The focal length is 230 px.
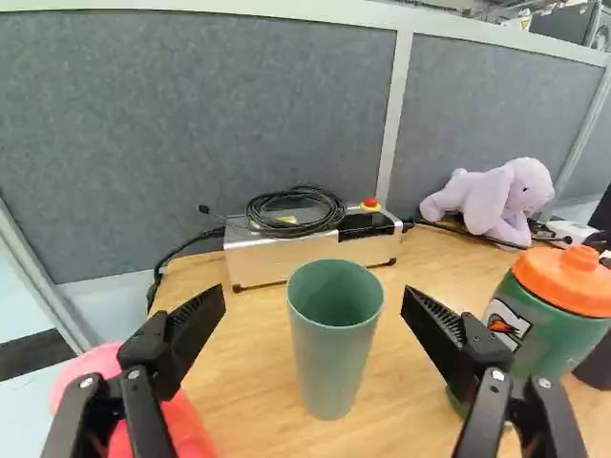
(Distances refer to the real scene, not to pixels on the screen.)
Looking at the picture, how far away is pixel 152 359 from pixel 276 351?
0.847 ft

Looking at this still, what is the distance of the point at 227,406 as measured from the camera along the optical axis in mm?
272

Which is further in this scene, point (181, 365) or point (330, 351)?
point (330, 351)

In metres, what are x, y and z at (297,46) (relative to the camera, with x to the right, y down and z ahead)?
(-0.034, -0.391, 0.455)

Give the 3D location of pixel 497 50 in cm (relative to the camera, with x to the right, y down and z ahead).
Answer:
(48.4, -50.0, 57.9)

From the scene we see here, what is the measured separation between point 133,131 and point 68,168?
0.15 m

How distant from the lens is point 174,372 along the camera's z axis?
0.381 ft

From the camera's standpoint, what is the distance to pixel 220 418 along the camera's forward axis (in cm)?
26.1

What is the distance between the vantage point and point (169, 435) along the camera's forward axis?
8.2 centimetres

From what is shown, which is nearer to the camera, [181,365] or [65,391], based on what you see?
[65,391]

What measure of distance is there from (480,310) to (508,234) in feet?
0.93

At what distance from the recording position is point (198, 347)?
0.14m

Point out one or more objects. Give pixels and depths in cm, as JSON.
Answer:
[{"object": "wooden table", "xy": [250, 387], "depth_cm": 29.2}, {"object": "green tapered cup", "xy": [331, 352], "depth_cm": 18.5}]

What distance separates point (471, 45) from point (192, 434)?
894 mm

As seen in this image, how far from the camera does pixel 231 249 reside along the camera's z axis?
39.5 cm

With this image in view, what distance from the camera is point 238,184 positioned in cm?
54.8

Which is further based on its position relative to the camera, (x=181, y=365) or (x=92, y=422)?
(x=181, y=365)

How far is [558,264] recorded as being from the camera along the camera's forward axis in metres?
0.17
